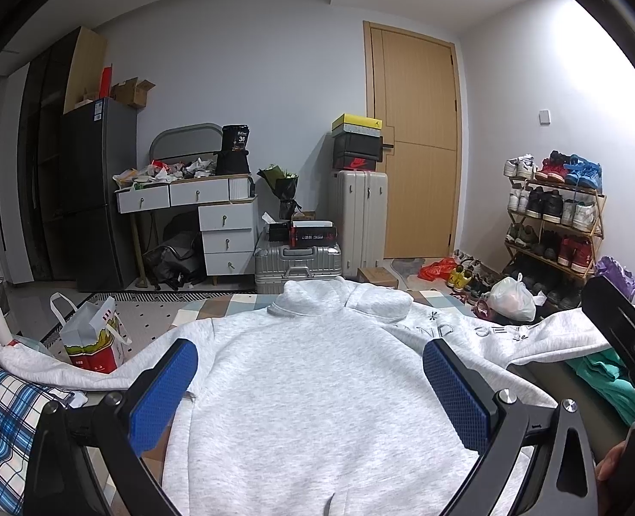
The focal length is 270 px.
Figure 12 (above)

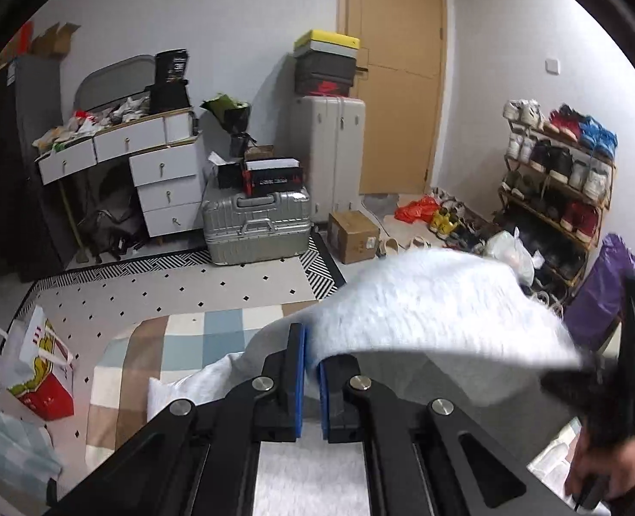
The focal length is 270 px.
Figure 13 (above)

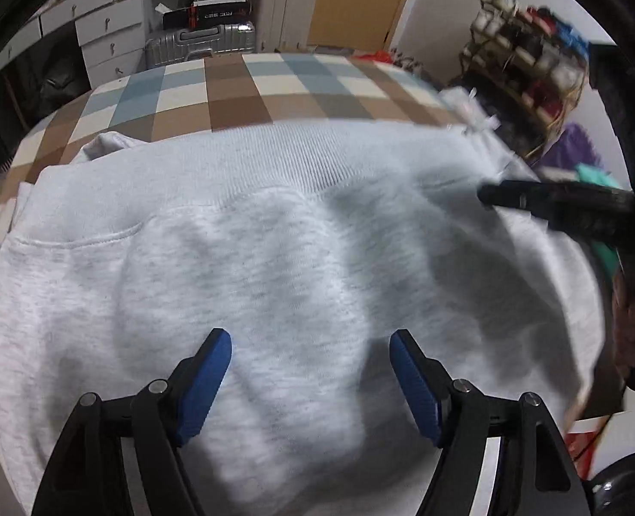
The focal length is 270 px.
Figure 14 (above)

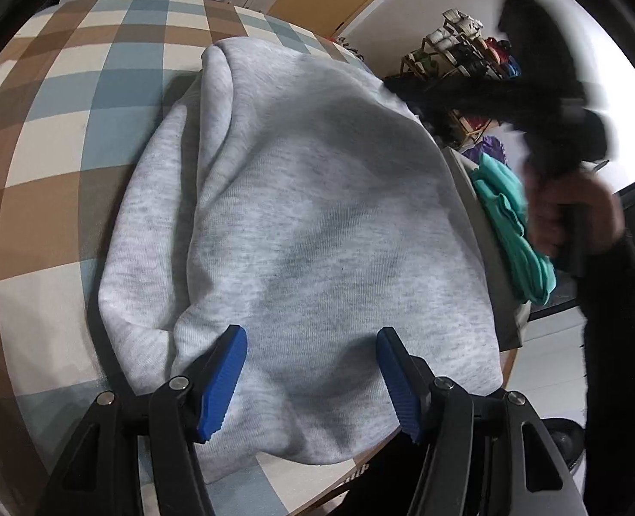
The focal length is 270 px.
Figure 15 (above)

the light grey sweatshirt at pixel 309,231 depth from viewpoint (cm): 12.8
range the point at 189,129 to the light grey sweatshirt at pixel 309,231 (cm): 10.2
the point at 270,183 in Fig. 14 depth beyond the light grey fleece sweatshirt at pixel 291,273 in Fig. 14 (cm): 2.9
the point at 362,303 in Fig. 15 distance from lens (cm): 12.0
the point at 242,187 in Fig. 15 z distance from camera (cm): 11.7
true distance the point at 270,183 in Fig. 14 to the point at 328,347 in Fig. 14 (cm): 10.8
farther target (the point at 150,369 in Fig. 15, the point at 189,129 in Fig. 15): point at 189,129 in Fig. 15
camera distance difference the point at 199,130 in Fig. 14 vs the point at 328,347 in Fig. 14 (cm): 11.8
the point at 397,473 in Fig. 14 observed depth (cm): 9.5
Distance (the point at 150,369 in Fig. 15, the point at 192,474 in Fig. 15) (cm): 6.2
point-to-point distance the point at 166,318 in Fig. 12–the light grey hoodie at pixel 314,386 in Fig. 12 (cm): 118.7
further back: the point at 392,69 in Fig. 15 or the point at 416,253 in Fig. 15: point at 392,69 in Fig. 15
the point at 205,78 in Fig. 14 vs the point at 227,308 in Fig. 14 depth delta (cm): 16.8
